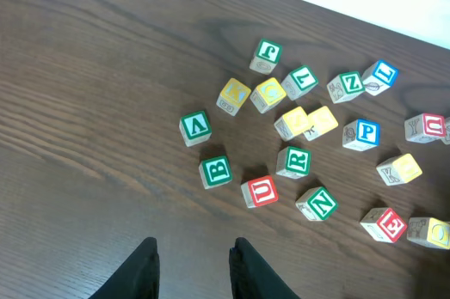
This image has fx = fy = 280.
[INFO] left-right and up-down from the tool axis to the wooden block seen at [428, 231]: right 28 centimetres and down 15 centimetres
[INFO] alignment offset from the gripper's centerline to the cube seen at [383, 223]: right 22 centimetres and down 14 centimetres
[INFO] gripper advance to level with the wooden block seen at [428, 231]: 18 centimetres
